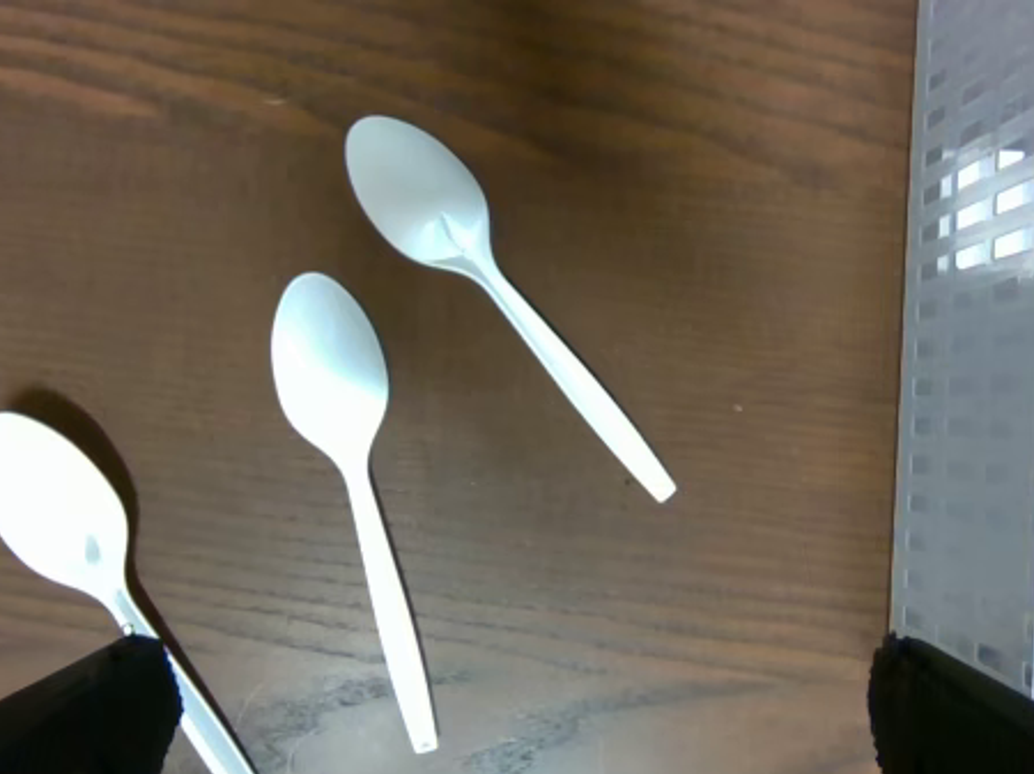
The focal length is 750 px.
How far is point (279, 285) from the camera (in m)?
0.253
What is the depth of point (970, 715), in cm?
7.4
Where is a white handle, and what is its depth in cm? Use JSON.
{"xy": [382, 575], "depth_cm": 25.7}
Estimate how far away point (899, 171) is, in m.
0.274
